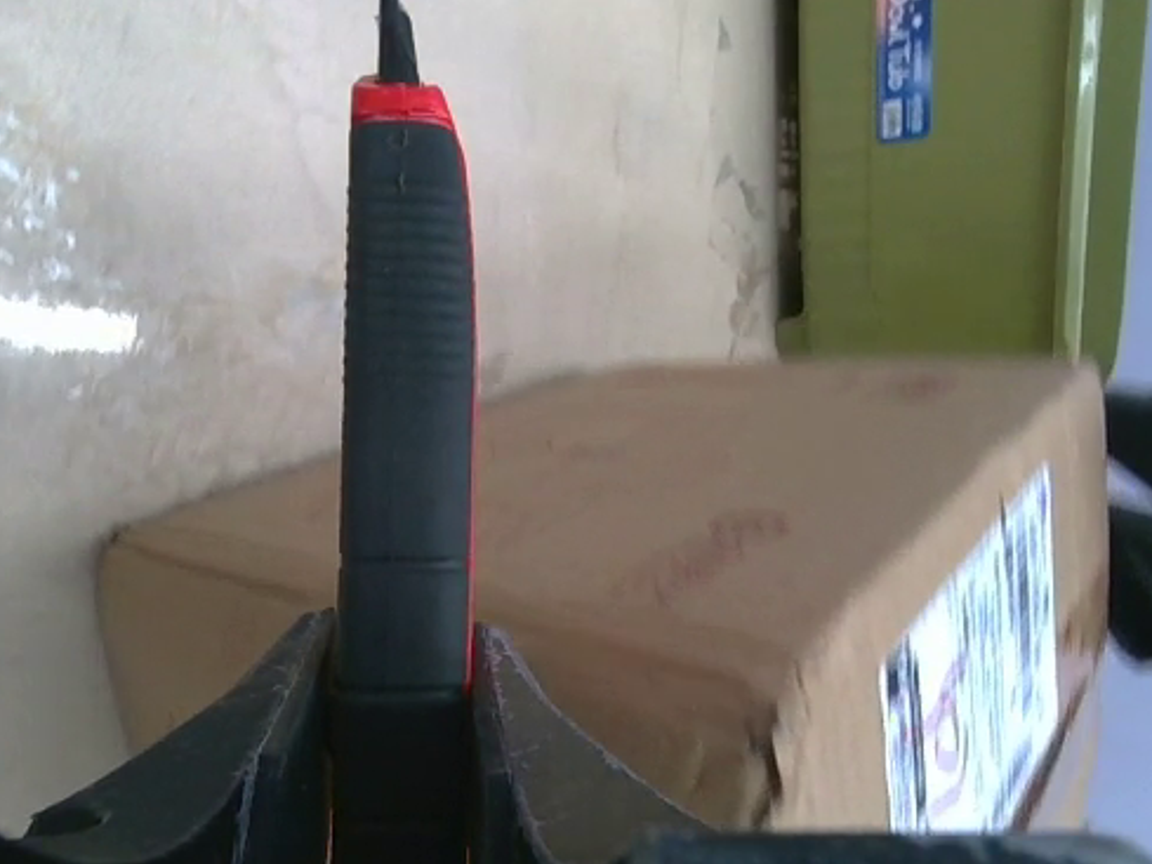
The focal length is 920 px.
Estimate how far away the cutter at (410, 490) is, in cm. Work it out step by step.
True size ≈ 1.7 cm
Endpoints: (341, 490), (473, 491)
Apparent size = √((473 − 341)² + (491 − 490)²) = 132 px
Distance = focal length × true size / apparent size = 920 × 1.7 / 132 = 11.8 cm
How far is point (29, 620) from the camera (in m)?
0.233
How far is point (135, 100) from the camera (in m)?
0.242
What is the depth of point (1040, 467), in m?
0.241
